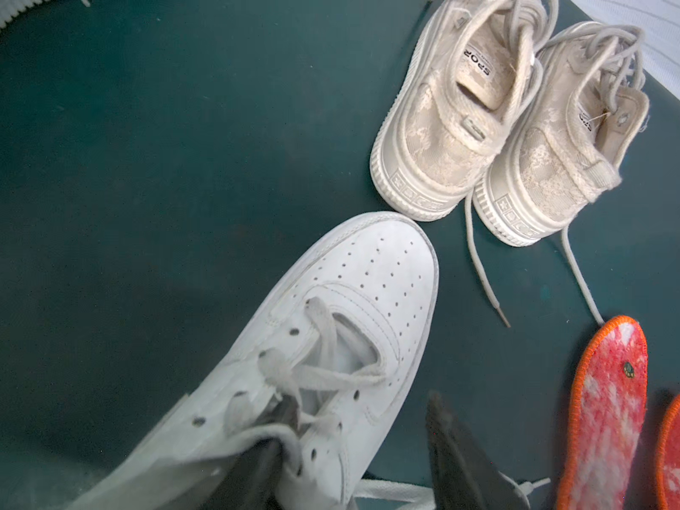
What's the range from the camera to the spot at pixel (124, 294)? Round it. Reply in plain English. The range from the camera to the spot at pixel (124, 294) is 0.17 metres.
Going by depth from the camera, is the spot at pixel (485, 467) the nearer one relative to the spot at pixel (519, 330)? Yes.
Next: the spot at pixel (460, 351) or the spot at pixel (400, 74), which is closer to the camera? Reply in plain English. Between the spot at pixel (460, 351) and the spot at pixel (400, 74), the one closer to the camera is the spot at pixel (460, 351).
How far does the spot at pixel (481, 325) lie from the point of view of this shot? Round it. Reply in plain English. The distance between the lens and the spot at pixel (481, 325) is 0.23 metres.
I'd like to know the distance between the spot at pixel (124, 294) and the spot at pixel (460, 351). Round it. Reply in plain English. Measured point to point, the spot at pixel (124, 294) and the spot at pixel (460, 351) are 0.23 metres apart.
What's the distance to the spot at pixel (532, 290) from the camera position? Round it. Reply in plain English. The distance from the camera to the spot at pixel (532, 290) is 0.25 metres.
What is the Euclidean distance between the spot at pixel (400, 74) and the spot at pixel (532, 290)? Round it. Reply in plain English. The spot at pixel (400, 74) and the spot at pixel (532, 290) sit about 0.22 metres from each other.
